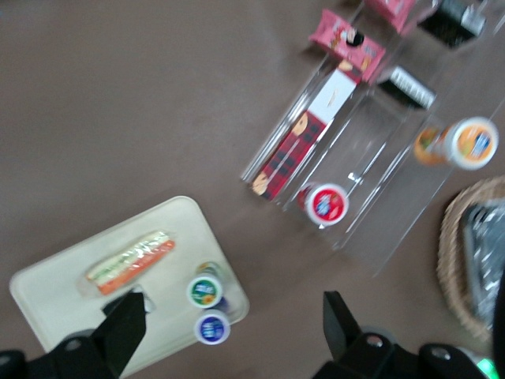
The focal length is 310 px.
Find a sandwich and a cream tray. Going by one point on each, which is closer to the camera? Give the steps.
Sandwich: pixel (130, 260), depth ≈ 50.2 cm
Cream tray: pixel (56, 300), depth ≈ 56.7 cm
Compare the depths: 50.2 < 56.7
Answer: sandwich
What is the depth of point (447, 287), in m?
0.56
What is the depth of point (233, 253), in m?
0.58
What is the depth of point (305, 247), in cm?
58.4
